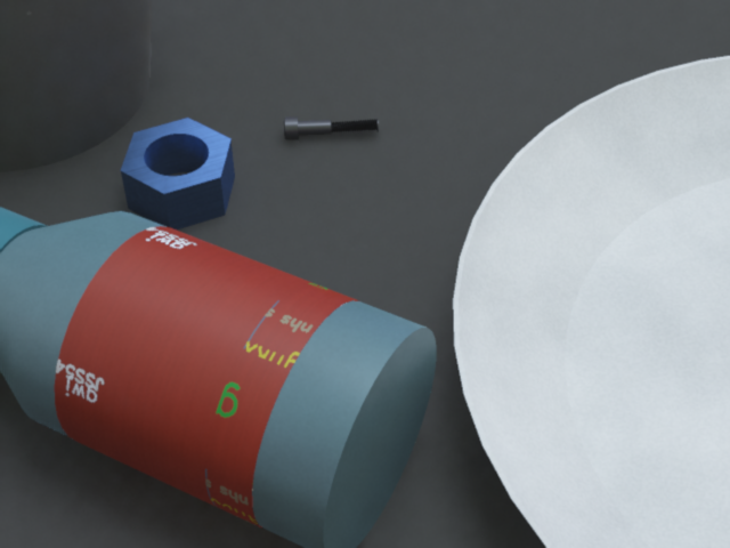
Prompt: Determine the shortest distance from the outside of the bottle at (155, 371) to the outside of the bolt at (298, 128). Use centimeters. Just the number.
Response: 7.1

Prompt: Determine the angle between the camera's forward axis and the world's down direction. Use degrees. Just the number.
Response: 43

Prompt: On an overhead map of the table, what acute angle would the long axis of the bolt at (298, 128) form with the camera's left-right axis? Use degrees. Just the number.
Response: 3

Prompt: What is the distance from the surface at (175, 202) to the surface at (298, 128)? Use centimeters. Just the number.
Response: 4.6

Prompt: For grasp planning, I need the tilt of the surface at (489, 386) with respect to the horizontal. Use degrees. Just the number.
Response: 39

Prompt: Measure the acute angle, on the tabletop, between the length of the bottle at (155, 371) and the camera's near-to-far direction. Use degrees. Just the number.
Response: 62

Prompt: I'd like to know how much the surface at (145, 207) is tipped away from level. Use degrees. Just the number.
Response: 90

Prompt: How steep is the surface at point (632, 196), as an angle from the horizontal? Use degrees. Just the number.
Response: 32

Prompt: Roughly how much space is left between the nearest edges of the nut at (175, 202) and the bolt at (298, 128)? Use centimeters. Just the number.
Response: 1.9

